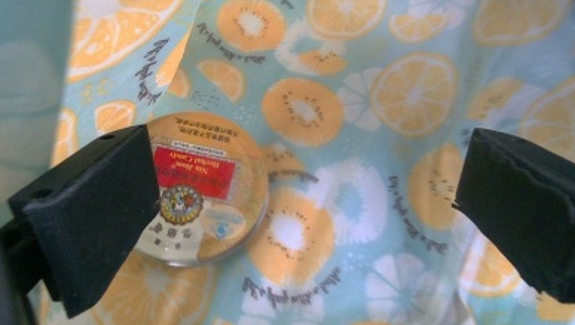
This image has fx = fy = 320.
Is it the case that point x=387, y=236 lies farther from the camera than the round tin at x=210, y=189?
yes
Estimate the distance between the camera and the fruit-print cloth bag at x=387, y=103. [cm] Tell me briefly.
Roughly 19.4cm.
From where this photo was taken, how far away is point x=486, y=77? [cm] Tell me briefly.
About 15.6cm from the camera.
